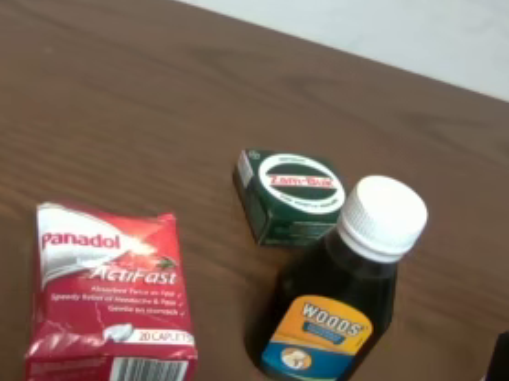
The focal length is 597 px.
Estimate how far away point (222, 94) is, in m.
0.489
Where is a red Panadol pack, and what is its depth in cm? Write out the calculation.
Pixel: (109, 304)
Edge pixels: (34, 301), (189, 313)
Size in the image = sqrt((189 - 34)**2 + (313 - 301)**2) = 155 px
Real size ~ 6.6 cm
Distance = focal length * real size / size in the image = 597 * 6.6 / 155 = 25.4 cm
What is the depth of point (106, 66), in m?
0.479
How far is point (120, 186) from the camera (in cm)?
36.8
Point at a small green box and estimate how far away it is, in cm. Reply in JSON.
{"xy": [288, 194], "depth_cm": 35.6}
